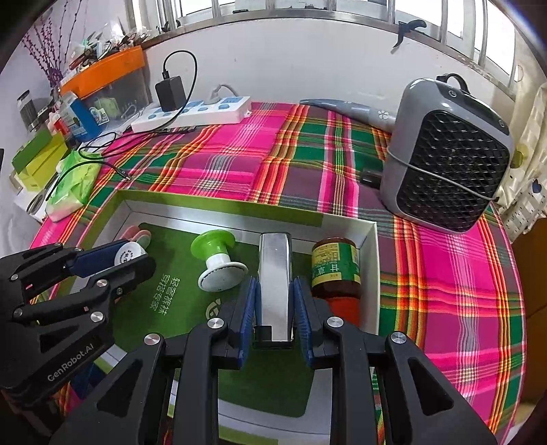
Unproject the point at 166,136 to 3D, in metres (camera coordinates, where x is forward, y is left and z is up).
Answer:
(0.308, 0.184, 0.163)

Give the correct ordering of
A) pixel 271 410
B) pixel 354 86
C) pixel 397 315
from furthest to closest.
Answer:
pixel 354 86 > pixel 397 315 > pixel 271 410

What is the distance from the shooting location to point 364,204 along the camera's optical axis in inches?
7.37

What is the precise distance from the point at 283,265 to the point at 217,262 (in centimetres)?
4.1

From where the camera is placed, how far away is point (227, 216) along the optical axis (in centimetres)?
16.3

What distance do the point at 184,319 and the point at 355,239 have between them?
0.451 ft

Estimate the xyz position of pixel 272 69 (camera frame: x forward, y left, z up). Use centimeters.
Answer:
(40.3, -0.2, 38.8)

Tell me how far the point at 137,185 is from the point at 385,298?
11.50 inches

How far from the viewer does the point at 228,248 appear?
0.150 meters

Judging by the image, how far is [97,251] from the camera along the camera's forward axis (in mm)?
113

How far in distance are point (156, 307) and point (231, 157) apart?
0.181 metres

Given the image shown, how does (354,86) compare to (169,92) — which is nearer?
(169,92)

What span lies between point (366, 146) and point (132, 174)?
0.335 m

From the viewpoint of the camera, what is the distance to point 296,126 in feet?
0.960

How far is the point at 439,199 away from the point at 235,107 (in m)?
0.307

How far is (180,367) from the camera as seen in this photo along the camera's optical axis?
0.064 metres

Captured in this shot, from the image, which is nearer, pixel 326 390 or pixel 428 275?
pixel 326 390

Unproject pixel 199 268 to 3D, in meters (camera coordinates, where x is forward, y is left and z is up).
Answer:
(0.155, 0.056, -0.030)

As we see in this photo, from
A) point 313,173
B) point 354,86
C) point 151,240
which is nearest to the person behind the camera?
point 151,240

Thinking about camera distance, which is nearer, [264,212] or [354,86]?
[264,212]

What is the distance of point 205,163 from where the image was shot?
0.233 meters

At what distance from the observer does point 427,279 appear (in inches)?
5.41

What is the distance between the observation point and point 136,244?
0.131m
